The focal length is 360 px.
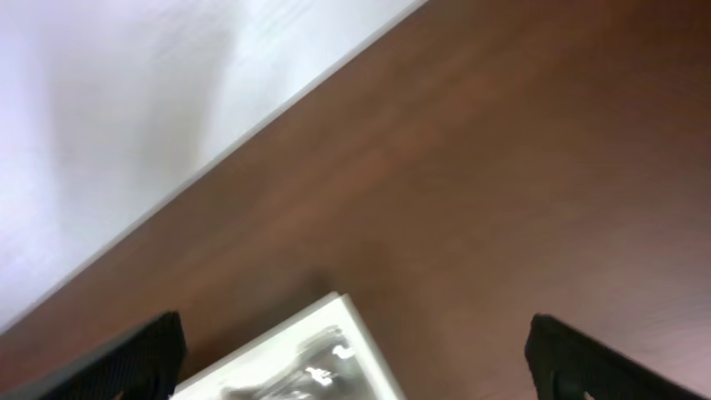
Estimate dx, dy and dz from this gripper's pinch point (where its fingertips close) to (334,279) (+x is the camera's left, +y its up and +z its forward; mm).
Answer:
(20, -60, 329)

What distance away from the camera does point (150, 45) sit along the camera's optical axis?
0.986 ft

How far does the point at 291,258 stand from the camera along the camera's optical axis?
44.4 cm

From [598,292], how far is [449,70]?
0.880 feet

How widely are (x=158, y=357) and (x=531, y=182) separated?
362 mm

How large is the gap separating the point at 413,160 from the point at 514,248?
139 mm

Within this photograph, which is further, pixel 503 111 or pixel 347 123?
pixel 347 123

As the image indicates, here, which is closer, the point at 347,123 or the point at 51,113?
the point at 51,113

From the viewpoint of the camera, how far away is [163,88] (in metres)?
0.35

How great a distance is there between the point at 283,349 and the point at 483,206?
0.943 ft

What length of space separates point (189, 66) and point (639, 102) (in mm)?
425

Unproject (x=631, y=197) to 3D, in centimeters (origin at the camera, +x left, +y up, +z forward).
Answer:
(-25.9, 0.1, 33.1)

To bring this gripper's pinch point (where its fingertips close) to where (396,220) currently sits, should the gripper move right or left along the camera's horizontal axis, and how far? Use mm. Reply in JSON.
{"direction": "right", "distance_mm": 49}

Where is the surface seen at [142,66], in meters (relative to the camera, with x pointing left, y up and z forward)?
(0.185, 0.117, 0.315)

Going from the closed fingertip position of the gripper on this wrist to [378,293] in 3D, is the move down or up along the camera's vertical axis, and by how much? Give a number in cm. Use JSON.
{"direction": "down", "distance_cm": 7.2}

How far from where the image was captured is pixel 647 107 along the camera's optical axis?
0.33 metres

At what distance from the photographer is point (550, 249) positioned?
13.79 inches

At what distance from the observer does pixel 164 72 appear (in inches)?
13.05

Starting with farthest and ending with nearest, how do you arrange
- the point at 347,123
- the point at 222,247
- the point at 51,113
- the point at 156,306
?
1. the point at 156,306
2. the point at 222,247
3. the point at 347,123
4. the point at 51,113

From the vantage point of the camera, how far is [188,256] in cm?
49.8

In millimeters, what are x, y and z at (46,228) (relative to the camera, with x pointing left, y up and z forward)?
(382, -37, 445)

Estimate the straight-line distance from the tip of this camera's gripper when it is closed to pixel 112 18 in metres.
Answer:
0.30

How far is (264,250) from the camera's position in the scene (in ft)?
1.50

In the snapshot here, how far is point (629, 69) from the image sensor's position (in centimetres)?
34.0

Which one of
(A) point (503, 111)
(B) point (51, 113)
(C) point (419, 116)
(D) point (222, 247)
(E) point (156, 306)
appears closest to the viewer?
(B) point (51, 113)

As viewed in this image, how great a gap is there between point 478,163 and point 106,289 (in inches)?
22.23

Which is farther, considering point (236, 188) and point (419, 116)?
point (236, 188)
